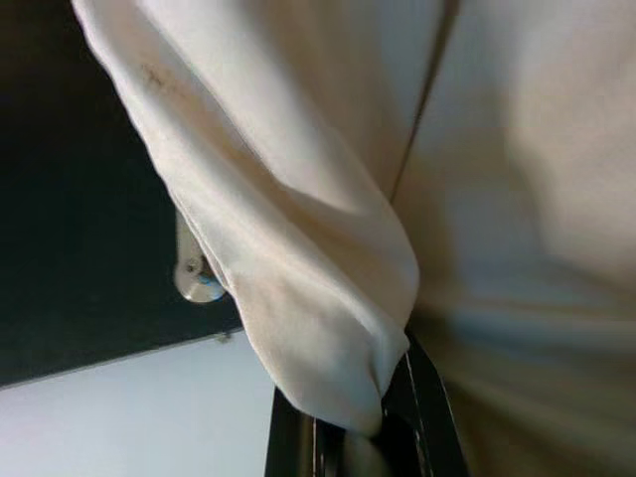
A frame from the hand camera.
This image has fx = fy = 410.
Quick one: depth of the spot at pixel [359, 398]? Approx. 6.5 cm.
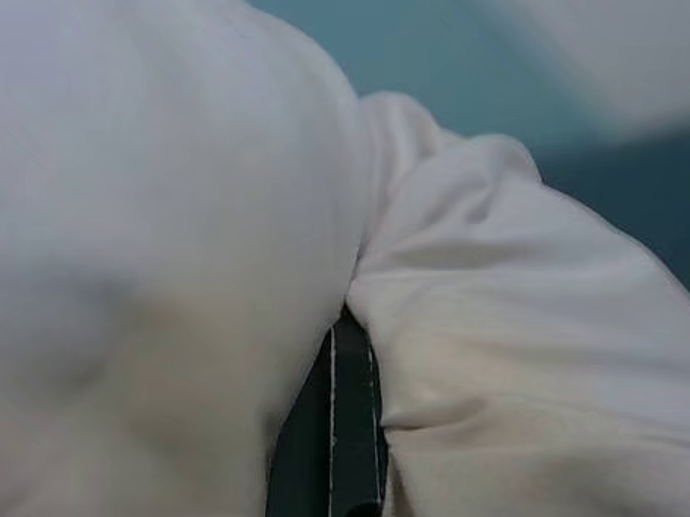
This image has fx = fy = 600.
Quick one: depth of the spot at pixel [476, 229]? Approx. 12.0 cm.
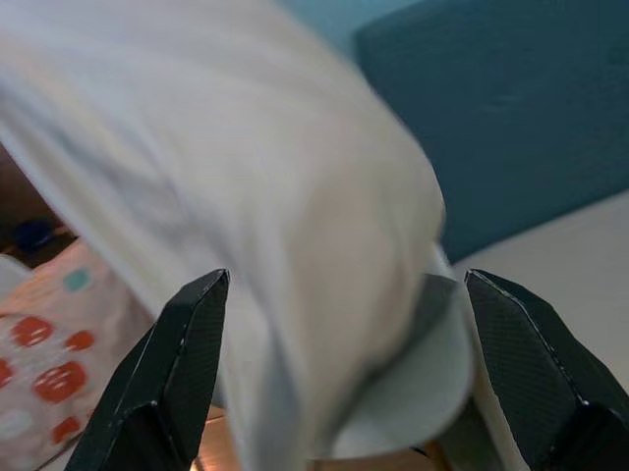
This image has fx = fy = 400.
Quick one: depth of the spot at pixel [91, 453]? Approx. 6.2 cm.
